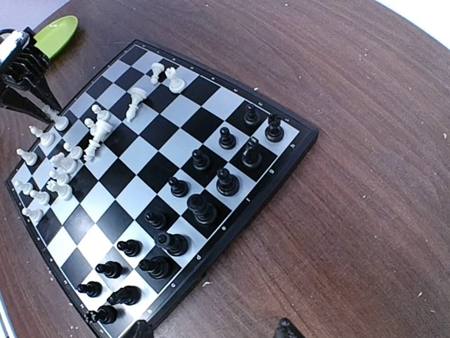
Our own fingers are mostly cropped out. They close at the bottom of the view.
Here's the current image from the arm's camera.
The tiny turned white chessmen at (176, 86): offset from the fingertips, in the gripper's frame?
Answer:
Left by 0.036 metres; up by 0.077 metres; forward by 0.231 metres
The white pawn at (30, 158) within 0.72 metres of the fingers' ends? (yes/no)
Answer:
Yes
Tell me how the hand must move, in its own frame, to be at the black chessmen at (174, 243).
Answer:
Left by 0.027 metres; down by 0.032 metres; forward by 0.104 metres
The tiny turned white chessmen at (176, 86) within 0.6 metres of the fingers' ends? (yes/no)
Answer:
Yes
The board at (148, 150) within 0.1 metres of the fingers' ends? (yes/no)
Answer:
No
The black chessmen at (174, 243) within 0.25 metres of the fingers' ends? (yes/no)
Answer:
Yes
